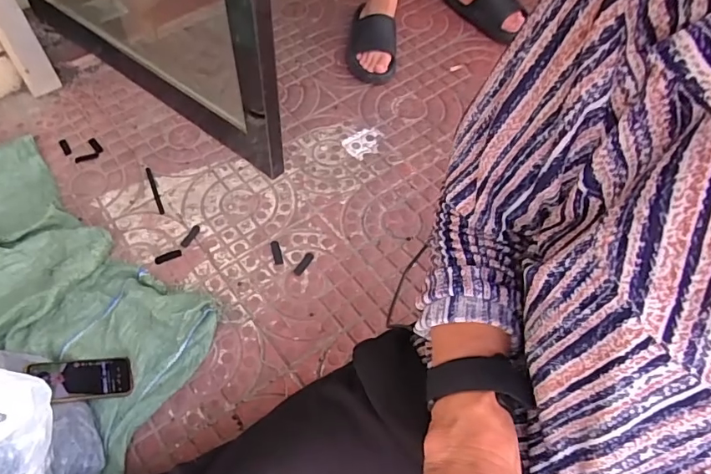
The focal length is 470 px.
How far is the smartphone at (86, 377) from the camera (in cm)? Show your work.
Edges: (25, 372), (131, 366)
True span parallel to the image plane ≈ 18.1 cm
Span in the image = √((131 − 25)² + (372 − 366)²) = 106 px
Distance from the camera = focal length × true span / span in the image = 470 × 18.1 / 106 = 80.3 cm
